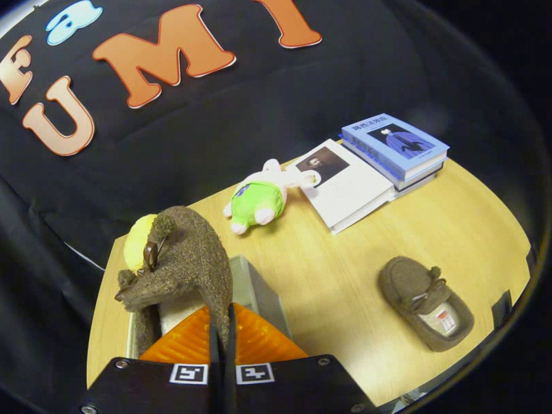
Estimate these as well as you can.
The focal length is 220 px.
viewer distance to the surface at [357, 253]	0.404 m.
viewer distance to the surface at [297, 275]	0.408 m.
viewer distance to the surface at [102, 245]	0.828 m.
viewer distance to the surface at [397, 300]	0.275 m.
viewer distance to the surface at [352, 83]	0.662 m.
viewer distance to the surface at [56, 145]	0.489 m.
